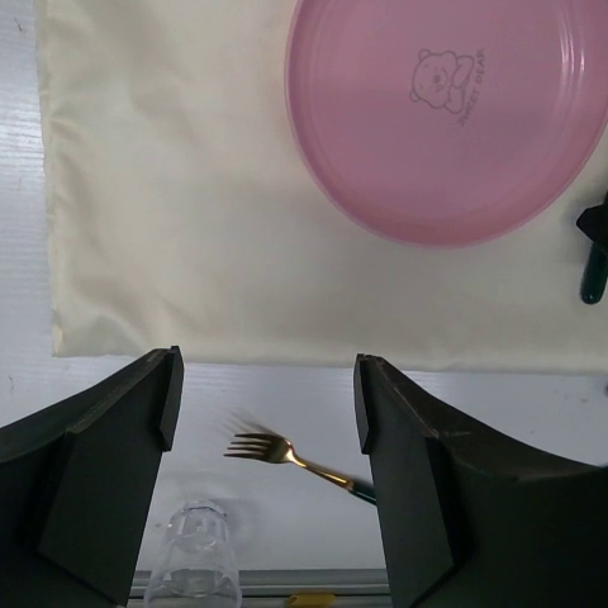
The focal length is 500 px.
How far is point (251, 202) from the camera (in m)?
0.316
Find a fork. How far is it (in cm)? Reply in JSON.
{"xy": [272, 449], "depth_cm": 37.5}
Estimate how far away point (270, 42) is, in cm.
28.9
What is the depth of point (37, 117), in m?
0.291
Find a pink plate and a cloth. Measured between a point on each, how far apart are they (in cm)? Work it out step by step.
Pink plate: at (446, 117), depth ≈ 31.0 cm
Cloth: at (196, 237), depth ≈ 31.9 cm
Offset in the image plane ≈ 17.4 cm
Depth offset = 31.9 - 31.0 = 0.9 cm
Total distance = √(offset in the image plane² + depth offset²) = √(17.4² + 0.9²) = 17.4 cm
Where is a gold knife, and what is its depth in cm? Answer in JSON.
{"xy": [595, 272], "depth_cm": 34.9}
